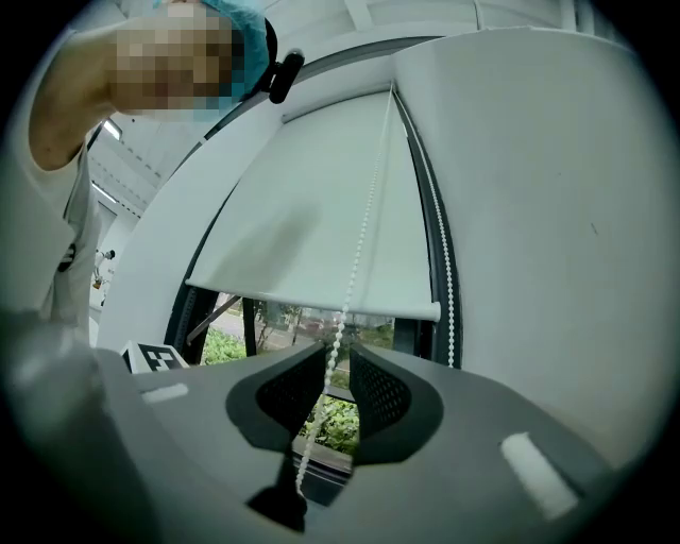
**How far off is the spot at column 222, row 174 from whoever took this picture?
1) 55 cm
2) 89 cm
3) 34 cm**
1) 55 cm

**Using depth, how far is the spot at column 222, row 174 from the spot at column 459, row 313?
1) 89 cm
2) 151 cm**
1) 89 cm

**Which sits closer to the camera, the spot at column 463, row 282 or the spot at column 234, row 354, in this frame?
1) the spot at column 234, row 354
2) the spot at column 463, row 282**
2) the spot at column 463, row 282

**Is the spot at column 432, row 233 set back farther from the camera than the spot at column 194, row 223?
1) No
2) Yes**
1) No

**Is it the spot at column 459, row 313 or the spot at column 298, row 354 that's farther from the camera?
1) the spot at column 298, row 354
2) the spot at column 459, row 313**
2) the spot at column 459, row 313

**Straight-line distance, the spot at column 234, row 354 to the spot at column 298, row 354?
1) 110 cm
2) 157 cm**
1) 110 cm

